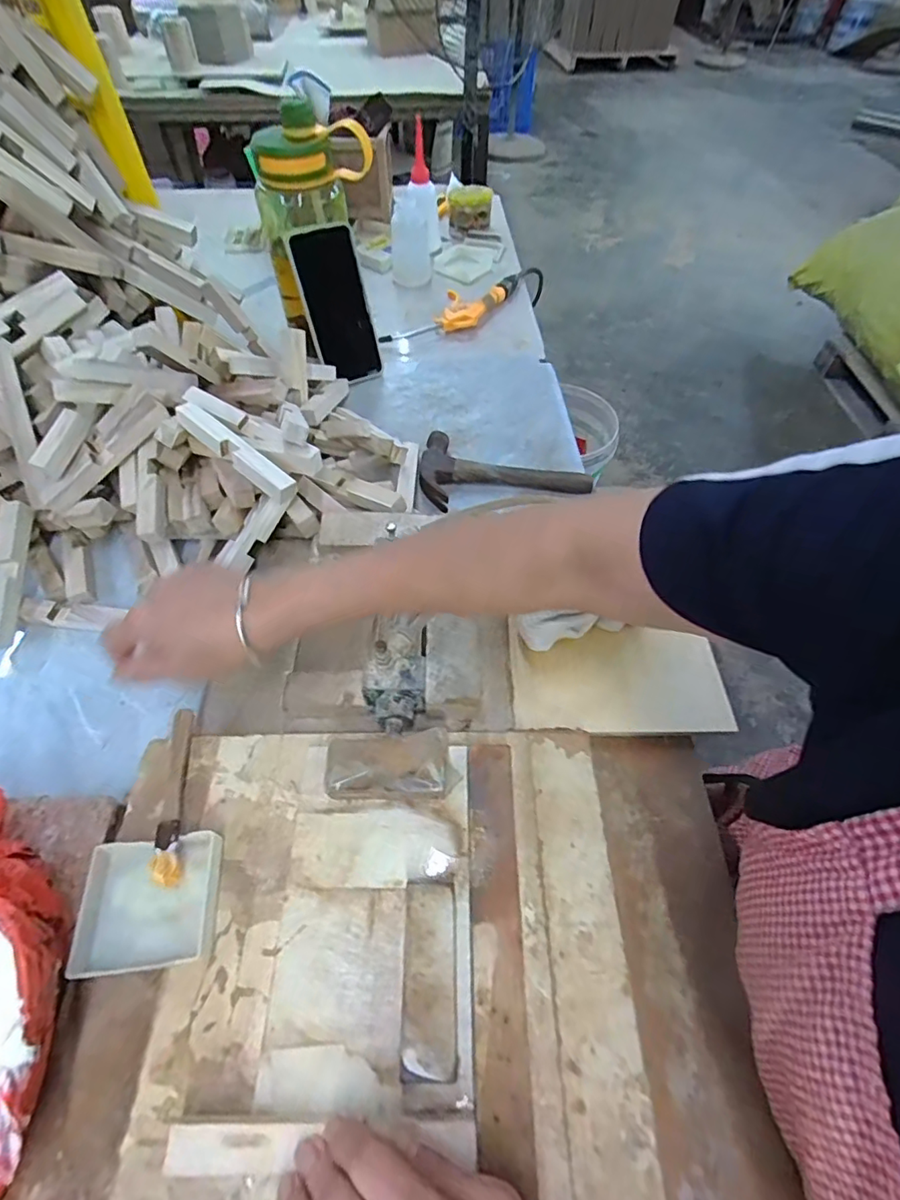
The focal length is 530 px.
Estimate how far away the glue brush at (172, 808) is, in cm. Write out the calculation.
Opposite edges: (178, 711), (165, 888)
Physical size parallel to the image plane ≈ 12.2 cm
Apparent size = √((178 − 165)² + (888 − 711)²) = 177 px
Distance from the camera = focal length × physical size ÷ apparent size = 530 × 12.2 ÷ 177 = 36.5 cm
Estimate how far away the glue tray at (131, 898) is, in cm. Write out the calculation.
Opposite edges: (79, 906), (214, 905)
Physical size parallel to the image plane ≈ 8.3 cm
Apparent size = √((214 − 79)² + (906 − 905)²) = 135 px
Distance from the camera = focal length × physical size ÷ apparent size = 530 × 8.3 ÷ 135 = 32.6 cm
